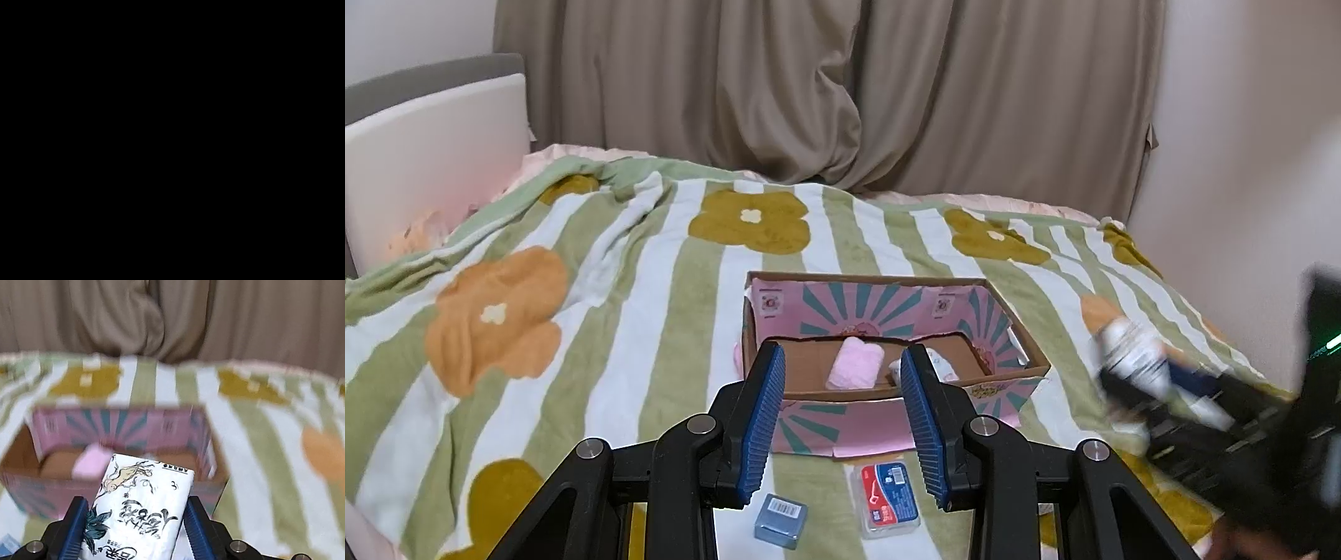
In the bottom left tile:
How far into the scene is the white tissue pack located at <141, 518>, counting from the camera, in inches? 3.9
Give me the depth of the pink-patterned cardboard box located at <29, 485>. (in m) 0.251
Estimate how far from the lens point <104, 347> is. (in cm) 94.9
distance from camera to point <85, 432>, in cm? 41.1
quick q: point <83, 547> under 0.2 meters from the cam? Yep
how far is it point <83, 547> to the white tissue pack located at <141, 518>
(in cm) 3.2
